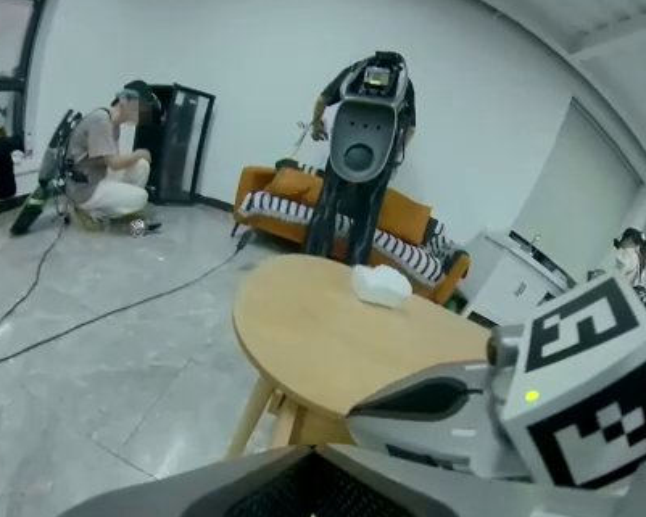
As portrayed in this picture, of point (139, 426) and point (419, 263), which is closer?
point (139, 426)

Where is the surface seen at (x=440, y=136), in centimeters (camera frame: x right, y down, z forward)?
(97.4, -105.9, 194.3)

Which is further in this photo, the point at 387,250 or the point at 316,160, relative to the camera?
the point at 316,160

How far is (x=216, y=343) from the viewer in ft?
2.678

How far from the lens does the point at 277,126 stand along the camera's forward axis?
2.097m

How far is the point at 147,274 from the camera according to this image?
1.044 m

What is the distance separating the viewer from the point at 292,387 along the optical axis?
257 mm

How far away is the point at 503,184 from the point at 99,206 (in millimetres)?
3051

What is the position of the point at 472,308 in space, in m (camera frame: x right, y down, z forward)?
(1.268, 0.368, 1.861)

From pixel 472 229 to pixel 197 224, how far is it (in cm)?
236.9

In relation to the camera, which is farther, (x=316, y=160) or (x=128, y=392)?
(x=316, y=160)

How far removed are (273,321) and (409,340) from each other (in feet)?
0.919

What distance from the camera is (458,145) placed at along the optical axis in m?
1.944

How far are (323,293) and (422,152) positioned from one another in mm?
1985

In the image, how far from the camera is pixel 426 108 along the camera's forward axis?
74.54 inches

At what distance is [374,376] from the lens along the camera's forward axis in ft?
1.068

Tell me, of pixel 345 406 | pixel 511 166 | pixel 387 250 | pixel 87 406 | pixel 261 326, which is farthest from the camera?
pixel 511 166

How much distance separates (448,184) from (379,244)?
99.9 centimetres

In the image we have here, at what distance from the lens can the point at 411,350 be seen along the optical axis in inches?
16.79

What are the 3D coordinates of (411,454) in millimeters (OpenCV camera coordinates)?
(56, 112, 109)

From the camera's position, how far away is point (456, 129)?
1906mm

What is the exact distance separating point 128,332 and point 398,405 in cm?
95.2

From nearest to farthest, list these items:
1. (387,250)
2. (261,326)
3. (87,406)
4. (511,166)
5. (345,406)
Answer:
1. (345,406)
2. (261,326)
3. (87,406)
4. (387,250)
5. (511,166)
